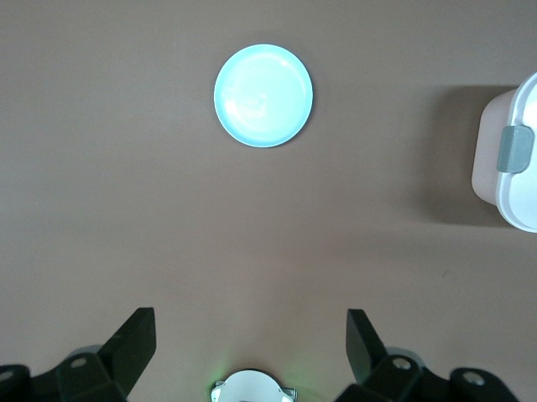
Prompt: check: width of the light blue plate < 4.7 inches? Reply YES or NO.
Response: NO.

